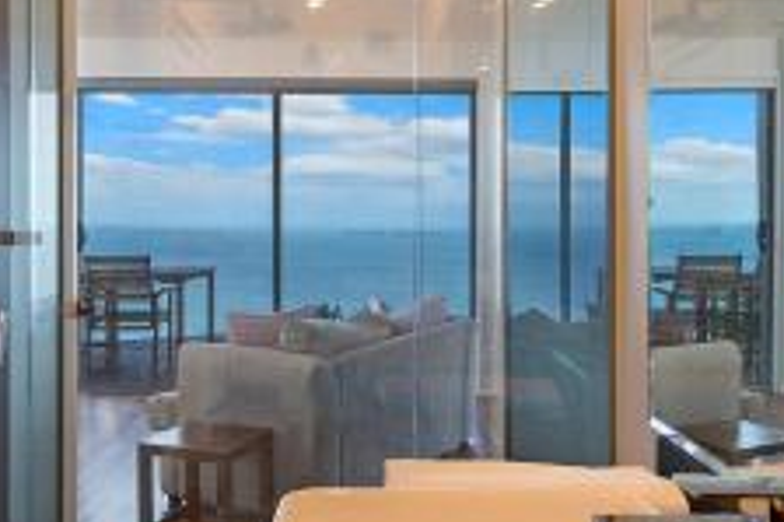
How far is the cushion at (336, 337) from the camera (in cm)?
283.6
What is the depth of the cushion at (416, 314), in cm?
276.4
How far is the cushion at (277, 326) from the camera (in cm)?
282.4
